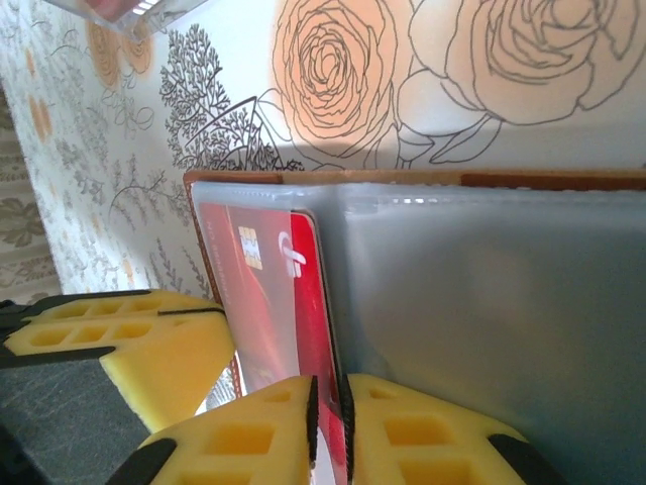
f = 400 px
What's the hand-relative offset to the red credit card near [263, 250]? Use millimeters. Tell me briefly. 16 mm to the left, 28 mm up and 19 mm forward in the gripper frame.
